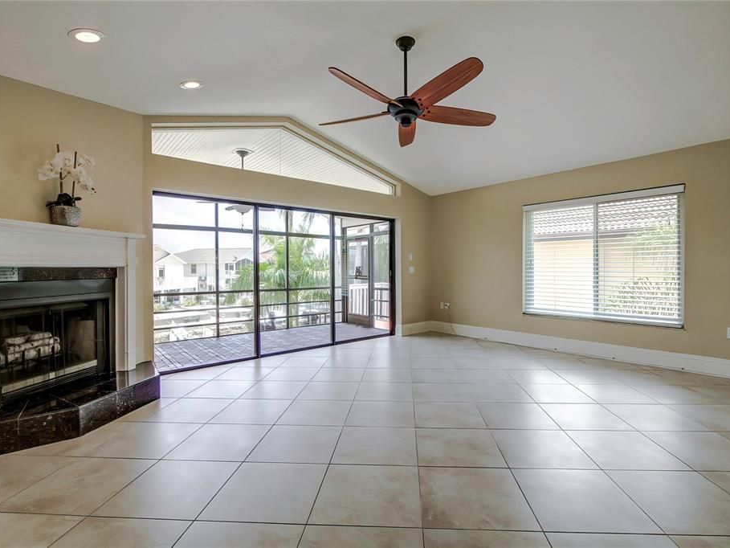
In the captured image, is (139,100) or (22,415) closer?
(22,415)

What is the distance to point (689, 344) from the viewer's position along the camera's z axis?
4288mm

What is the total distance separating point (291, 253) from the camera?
213 inches

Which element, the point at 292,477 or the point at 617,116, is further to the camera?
the point at 617,116

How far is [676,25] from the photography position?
279 cm

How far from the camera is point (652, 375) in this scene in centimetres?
417

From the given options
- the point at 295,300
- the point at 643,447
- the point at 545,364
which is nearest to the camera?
the point at 643,447

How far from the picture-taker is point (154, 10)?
2.39 meters

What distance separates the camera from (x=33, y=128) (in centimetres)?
315

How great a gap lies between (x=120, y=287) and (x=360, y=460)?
2815mm

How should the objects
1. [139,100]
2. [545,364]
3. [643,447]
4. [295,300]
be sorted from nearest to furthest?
1. [643,447]
2. [139,100]
3. [545,364]
4. [295,300]

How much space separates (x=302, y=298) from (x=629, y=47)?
4590 mm

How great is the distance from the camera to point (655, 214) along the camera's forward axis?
178 inches

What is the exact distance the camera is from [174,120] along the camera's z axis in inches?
167

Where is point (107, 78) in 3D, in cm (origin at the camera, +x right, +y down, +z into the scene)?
(-218, -165, 317)

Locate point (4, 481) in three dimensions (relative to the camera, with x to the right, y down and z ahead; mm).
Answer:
(-2096, 1207, 2184)

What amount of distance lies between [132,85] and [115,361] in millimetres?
2535

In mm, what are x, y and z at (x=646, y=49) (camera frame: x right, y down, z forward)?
(2292, -1831, 3032)

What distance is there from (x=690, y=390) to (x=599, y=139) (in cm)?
285

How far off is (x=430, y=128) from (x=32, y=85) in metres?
3.94

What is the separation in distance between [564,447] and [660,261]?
3.24 m

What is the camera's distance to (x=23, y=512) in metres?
1.90

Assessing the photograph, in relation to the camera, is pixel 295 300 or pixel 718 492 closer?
pixel 718 492
